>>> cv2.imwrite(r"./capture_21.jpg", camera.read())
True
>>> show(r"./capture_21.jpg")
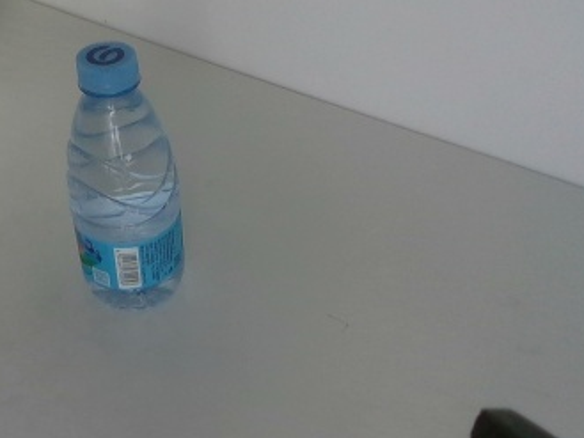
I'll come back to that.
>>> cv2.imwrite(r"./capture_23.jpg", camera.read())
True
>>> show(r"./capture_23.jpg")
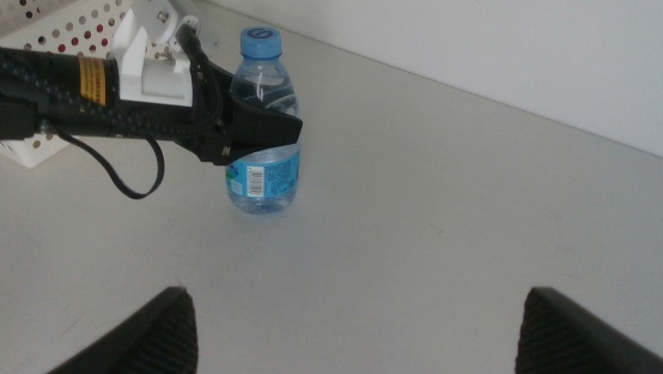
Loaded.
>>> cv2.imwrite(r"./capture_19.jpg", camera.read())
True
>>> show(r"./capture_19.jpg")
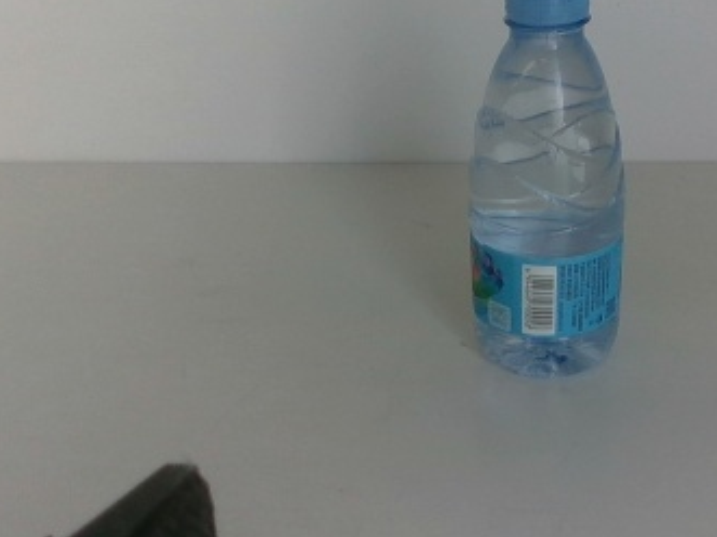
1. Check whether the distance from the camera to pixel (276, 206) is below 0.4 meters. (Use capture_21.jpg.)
no
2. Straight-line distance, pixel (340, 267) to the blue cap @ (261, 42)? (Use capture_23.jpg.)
0.192 meters
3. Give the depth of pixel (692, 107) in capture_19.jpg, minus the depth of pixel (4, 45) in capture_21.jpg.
-0.150 meters
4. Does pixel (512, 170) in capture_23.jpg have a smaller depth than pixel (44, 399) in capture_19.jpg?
no
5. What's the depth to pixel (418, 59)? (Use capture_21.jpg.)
0.614 meters
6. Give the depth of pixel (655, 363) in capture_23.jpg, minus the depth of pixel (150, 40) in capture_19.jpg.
-0.533 meters
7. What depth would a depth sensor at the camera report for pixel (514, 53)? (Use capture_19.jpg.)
0.355 meters
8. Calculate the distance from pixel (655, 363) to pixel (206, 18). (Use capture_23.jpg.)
0.802 meters
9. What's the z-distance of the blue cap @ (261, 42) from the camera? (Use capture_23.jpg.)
0.394 meters
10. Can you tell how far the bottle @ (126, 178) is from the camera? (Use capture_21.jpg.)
0.425 meters
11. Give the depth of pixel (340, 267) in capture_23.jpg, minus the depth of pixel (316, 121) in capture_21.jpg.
-0.207 meters
